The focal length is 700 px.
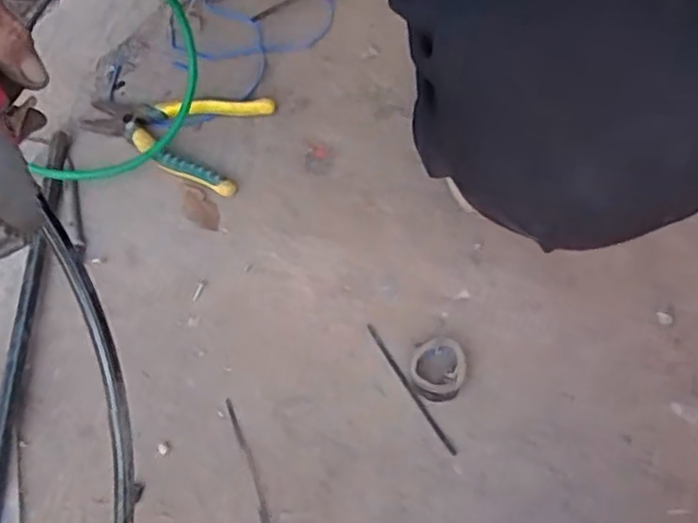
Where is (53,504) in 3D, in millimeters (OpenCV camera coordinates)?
(-209, 171, 496)

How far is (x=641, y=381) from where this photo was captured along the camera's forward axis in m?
0.511

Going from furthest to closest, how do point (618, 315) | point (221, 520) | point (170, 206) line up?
point (170, 206), point (618, 315), point (221, 520)

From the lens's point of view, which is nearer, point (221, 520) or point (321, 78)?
point (221, 520)

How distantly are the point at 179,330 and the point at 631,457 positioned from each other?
1.111ft

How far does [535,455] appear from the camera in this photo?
48.4 centimetres

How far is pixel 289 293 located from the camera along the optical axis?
0.574 meters

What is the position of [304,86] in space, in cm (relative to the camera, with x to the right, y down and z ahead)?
(-4.5, -17.5, 69.6)

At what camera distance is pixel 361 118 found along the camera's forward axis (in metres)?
0.660

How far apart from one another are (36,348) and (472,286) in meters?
0.350

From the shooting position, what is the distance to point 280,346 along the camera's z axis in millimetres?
547

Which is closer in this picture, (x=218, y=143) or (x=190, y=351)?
(x=190, y=351)

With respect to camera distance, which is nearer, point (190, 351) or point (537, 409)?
point (537, 409)

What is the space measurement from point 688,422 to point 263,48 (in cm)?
51.5

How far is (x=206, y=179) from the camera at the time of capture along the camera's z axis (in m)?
0.632

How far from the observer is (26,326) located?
22.06 inches

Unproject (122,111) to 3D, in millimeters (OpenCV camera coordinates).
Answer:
(-235, -156, 713)

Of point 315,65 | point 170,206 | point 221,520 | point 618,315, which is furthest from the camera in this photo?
point 315,65

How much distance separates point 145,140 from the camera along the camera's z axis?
2.192 feet

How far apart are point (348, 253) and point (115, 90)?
335 mm

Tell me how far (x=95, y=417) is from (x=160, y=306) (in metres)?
0.099

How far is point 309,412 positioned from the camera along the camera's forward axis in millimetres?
516

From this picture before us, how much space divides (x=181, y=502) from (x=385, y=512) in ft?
0.457
